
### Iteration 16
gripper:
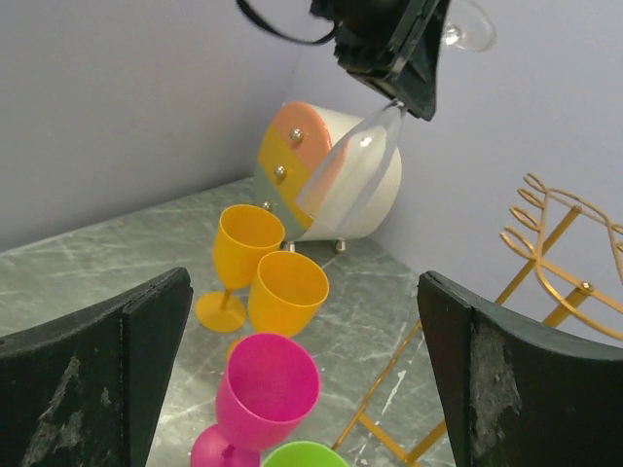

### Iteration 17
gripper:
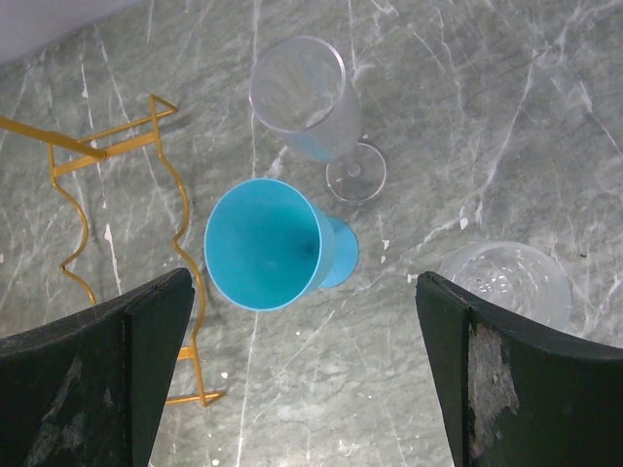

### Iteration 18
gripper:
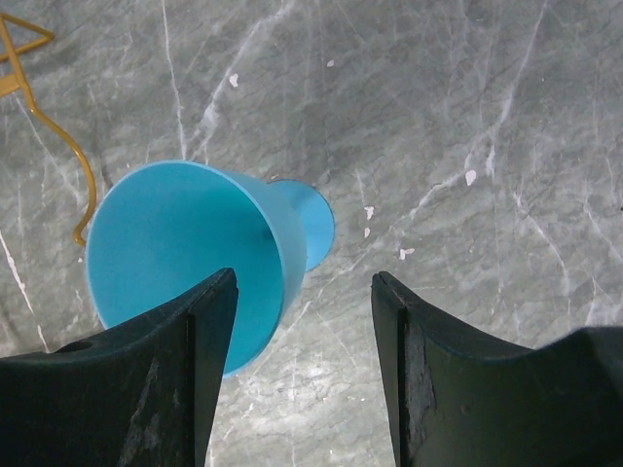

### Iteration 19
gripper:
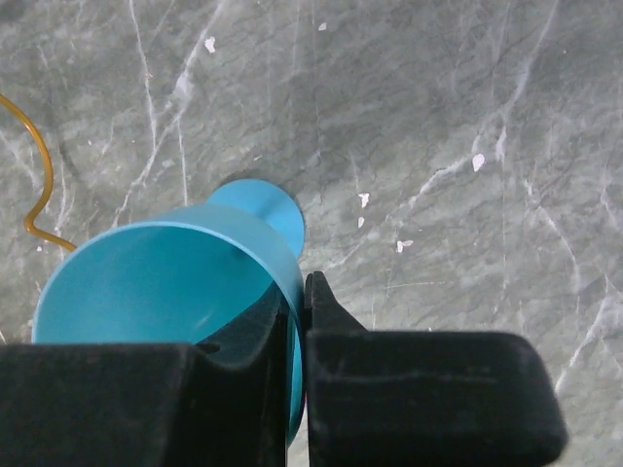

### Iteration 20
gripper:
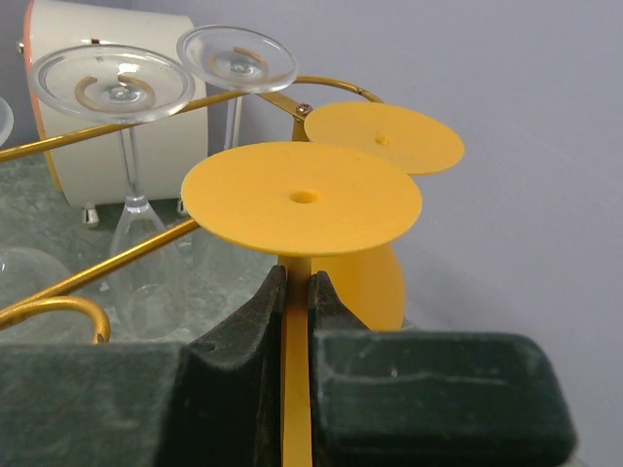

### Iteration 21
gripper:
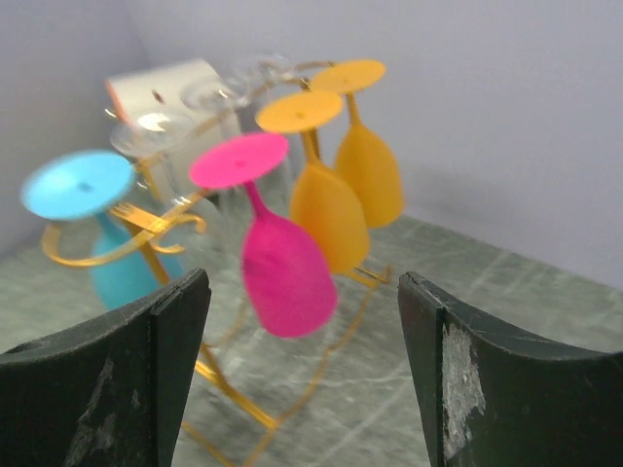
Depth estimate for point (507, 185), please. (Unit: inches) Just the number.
22.8

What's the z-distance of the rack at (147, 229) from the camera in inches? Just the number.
9.8

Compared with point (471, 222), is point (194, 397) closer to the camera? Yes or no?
yes

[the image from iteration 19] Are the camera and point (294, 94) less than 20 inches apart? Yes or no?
yes

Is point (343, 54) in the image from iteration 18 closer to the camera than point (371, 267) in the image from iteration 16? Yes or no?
yes

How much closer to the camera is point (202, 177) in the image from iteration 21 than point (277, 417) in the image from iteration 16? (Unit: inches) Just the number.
3.7

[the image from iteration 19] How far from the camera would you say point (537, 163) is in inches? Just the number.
9.6

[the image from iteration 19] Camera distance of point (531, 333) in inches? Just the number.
10.4

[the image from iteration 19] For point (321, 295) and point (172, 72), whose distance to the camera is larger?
point (172, 72)

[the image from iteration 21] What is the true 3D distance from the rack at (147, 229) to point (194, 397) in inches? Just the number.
13.4

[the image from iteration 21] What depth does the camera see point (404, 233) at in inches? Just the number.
27.3

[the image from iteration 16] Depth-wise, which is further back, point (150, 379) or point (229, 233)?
point (229, 233)

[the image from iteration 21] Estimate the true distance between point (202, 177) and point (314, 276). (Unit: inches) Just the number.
5.0

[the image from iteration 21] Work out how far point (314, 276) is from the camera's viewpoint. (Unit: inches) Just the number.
13.1

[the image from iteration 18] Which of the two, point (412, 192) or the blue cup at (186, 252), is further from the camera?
point (412, 192)

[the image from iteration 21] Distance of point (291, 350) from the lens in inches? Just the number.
21.3

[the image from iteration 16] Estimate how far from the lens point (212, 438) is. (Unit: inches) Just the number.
16.0

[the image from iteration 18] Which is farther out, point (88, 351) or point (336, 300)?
point (336, 300)

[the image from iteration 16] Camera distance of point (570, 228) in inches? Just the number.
26.2

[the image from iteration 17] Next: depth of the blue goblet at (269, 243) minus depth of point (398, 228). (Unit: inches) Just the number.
-3.0

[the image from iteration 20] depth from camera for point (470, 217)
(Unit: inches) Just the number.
15.9

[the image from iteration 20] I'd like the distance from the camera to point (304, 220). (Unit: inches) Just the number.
4.3

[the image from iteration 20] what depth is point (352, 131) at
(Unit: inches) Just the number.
7.1

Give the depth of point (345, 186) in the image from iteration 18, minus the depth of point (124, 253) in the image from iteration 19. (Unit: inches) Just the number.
5.9

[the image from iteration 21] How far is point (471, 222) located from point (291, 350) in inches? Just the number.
14.7

